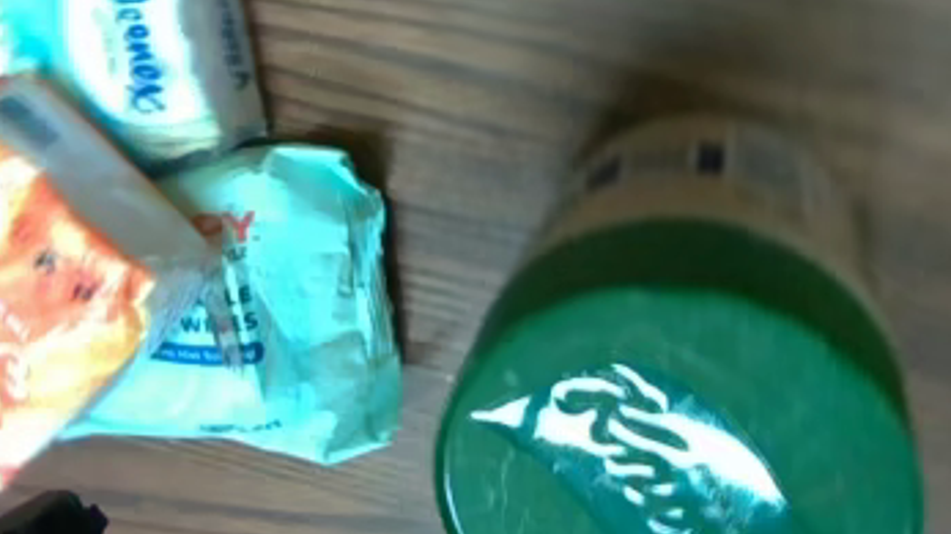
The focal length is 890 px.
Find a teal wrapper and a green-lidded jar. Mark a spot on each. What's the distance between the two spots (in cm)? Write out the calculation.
Teal wrapper: at (278, 198), depth ≈ 18.2 cm
Green-lidded jar: at (678, 464), depth ≈ 10.7 cm
Gap across the image ≈ 8.0 cm
Depth gap = 18.2 - 10.7 = 7.5 cm
Total distance = √(gap across the image² + depth gap²) = √(8.0² + 7.5²) = 11.0 cm
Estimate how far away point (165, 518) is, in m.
0.26
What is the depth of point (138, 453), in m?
0.25
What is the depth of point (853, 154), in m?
0.18
